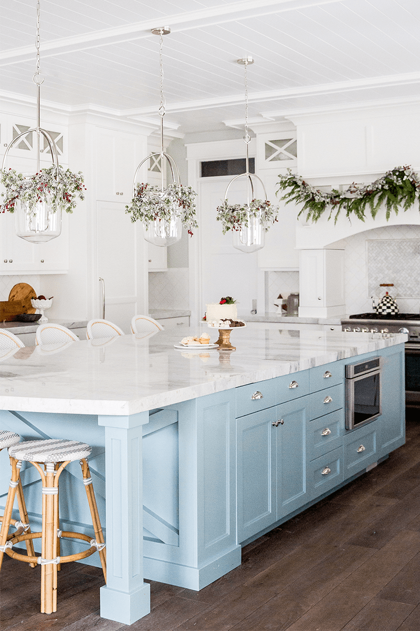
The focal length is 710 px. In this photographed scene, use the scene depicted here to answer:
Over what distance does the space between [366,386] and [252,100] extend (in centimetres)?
280

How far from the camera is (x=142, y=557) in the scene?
269 centimetres

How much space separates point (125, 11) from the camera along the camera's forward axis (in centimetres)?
402

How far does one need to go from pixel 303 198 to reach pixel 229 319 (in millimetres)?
2655

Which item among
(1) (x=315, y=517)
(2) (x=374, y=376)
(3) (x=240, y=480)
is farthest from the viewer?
(2) (x=374, y=376)

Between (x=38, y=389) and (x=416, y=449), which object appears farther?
(x=416, y=449)

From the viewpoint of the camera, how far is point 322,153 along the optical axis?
6.47 meters

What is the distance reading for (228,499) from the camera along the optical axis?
308 cm

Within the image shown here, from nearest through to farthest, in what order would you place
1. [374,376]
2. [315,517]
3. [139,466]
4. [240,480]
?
[139,466] < [240,480] < [315,517] < [374,376]

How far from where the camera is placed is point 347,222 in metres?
6.49

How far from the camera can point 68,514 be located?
318 cm

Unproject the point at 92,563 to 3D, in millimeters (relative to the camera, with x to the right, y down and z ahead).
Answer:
(-517, 1094, 3145)

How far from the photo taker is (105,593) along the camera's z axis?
266 cm

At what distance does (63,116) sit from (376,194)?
2875 mm

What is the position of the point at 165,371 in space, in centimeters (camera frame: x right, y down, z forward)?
(-20, 26, 326)

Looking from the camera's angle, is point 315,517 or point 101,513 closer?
point 101,513

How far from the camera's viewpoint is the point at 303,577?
3025 mm

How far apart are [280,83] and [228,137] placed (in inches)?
74.9

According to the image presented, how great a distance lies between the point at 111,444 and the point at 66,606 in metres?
0.70

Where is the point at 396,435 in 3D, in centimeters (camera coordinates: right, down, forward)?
(131, 85, 504)

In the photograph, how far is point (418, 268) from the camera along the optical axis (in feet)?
21.8

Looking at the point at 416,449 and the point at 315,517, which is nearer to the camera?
the point at 315,517

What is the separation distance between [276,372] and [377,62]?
281cm
